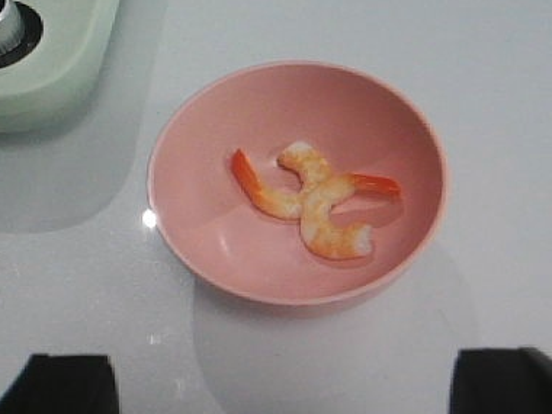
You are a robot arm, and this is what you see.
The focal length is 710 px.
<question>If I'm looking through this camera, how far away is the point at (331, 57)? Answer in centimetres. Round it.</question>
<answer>Approx. 44 centimetres</answer>
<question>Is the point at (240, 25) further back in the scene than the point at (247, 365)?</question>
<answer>Yep</answer>
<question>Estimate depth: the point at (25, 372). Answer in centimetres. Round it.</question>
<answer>Approx. 10 centimetres</answer>
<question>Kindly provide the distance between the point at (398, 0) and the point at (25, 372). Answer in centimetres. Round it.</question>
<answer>Approx. 42 centimetres</answer>
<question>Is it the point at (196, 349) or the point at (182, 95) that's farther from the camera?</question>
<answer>The point at (182, 95)</answer>
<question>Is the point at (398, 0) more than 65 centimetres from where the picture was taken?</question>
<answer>Nope</answer>
